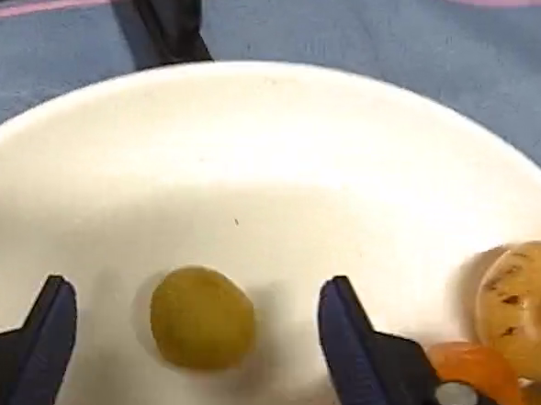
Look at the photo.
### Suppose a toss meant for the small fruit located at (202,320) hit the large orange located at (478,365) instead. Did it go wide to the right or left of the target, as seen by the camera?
Right

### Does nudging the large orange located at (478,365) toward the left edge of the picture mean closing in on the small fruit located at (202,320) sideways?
Yes

